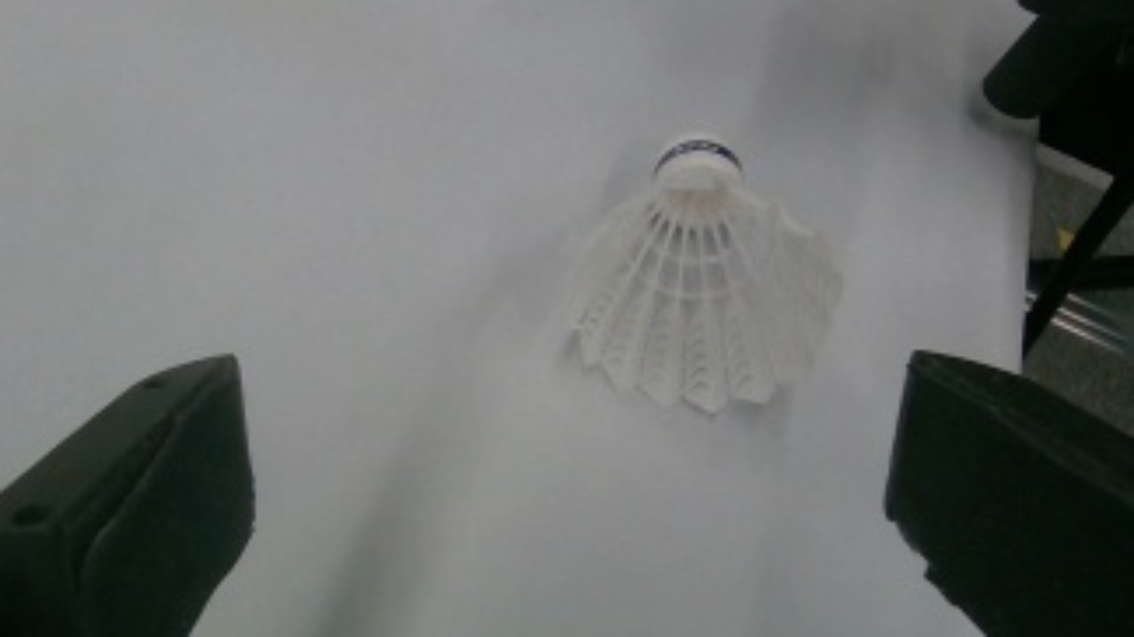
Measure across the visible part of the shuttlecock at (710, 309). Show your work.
Actual span ≈ 7.1 cm
Opposite edges: (609, 211), (788, 384)
Apparent span = sqrt((788 - 609)^2 + (384 - 211)^2) = 249 px
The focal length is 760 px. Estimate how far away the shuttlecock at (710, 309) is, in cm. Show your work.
Depth = focal length * actual span / apparent span = 760 * 7.1 / 249 = 21.7 cm
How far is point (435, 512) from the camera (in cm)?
17.1
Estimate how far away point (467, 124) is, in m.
0.232
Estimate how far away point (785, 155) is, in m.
0.256
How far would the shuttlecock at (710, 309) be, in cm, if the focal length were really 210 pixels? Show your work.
Depth = focal length * actual span / apparent span = 210 * 7.1 / 249 = 6.0 cm
